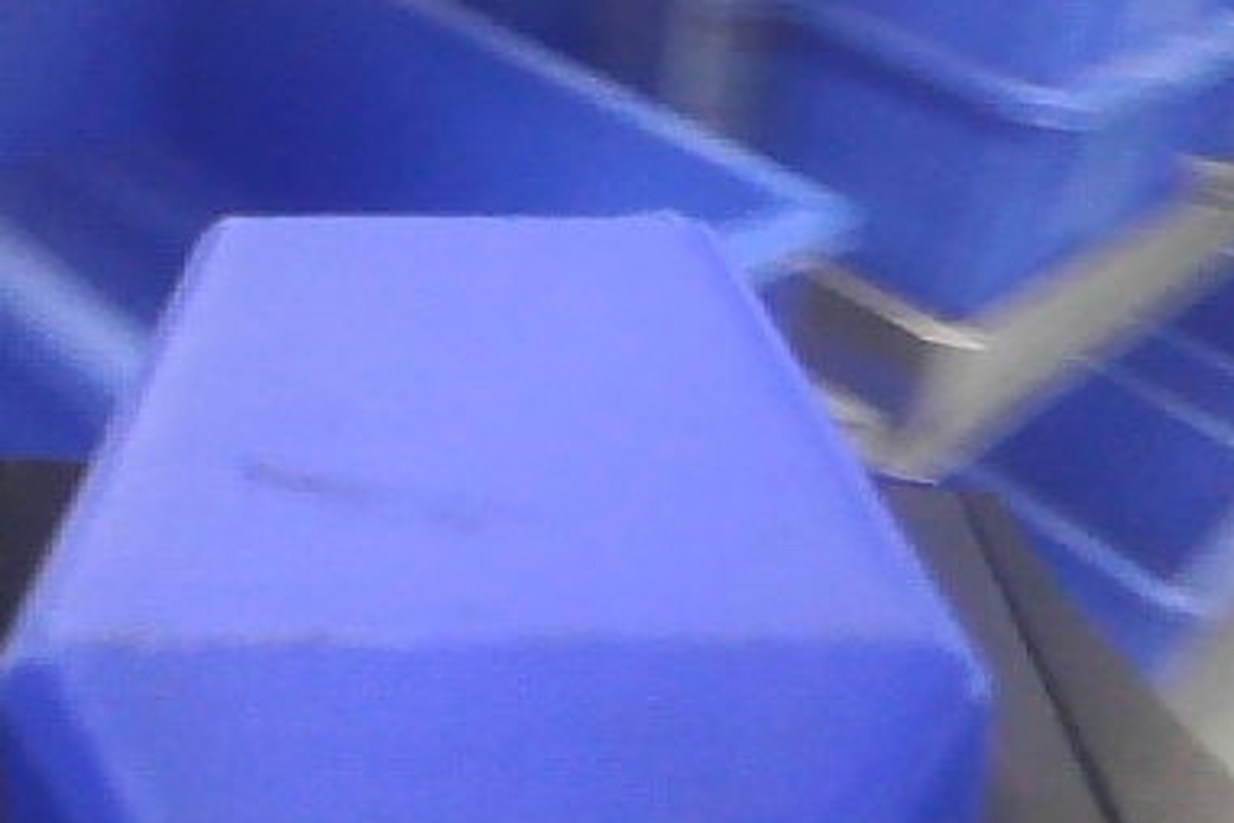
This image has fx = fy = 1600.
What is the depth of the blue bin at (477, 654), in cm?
7.1
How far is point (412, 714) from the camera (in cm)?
7.0
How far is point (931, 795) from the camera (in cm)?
6.8
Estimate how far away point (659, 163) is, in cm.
71.7
